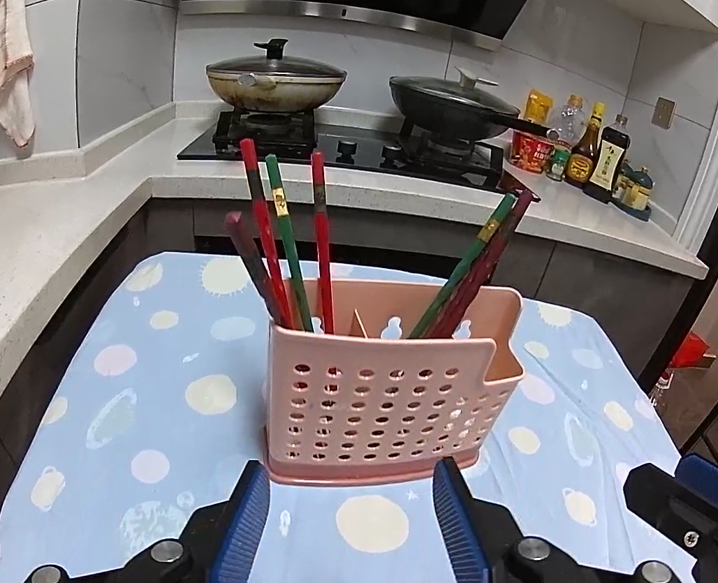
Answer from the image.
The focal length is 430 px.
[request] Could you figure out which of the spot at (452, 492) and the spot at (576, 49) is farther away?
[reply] The spot at (576, 49) is further away.
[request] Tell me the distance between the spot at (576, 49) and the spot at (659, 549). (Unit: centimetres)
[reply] About 141 cm, straight-line.
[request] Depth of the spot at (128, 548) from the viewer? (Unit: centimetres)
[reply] I'd say 22 cm.
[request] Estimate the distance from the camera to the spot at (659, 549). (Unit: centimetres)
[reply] Roughly 27 cm.
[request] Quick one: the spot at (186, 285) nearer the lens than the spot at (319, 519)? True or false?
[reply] false
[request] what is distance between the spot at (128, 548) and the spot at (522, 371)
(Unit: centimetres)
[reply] 31 cm or so.
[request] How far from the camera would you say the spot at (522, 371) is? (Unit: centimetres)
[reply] Close to 30 cm.
